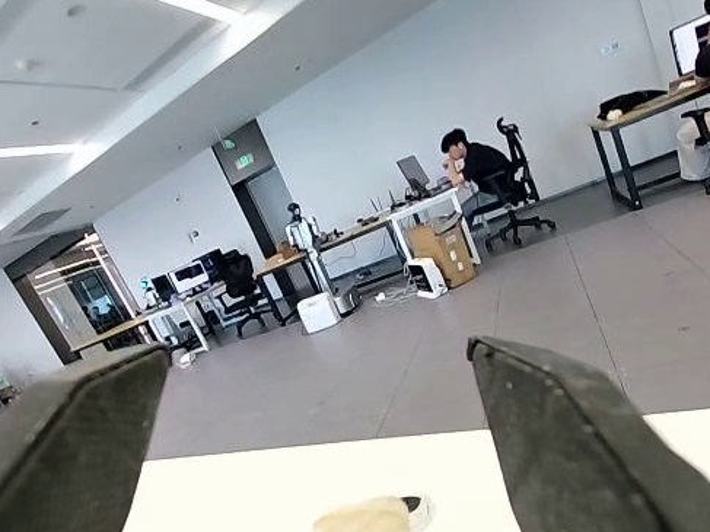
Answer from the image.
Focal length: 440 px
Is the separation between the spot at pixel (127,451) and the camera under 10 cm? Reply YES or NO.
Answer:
YES
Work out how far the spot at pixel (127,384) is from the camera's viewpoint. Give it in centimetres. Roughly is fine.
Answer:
Approximately 8 cm
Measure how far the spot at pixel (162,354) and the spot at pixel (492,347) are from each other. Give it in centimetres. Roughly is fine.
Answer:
Approximately 7 cm
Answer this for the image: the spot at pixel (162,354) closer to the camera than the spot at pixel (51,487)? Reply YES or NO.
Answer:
NO
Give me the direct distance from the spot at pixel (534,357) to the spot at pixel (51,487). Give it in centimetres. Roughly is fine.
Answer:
Approximately 8 cm
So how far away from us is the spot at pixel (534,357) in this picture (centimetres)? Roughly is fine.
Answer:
Approximately 8 cm
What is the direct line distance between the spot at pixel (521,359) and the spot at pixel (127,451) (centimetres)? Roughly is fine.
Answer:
Approximately 7 cm
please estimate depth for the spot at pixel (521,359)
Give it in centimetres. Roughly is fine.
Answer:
Approximately 8 cm
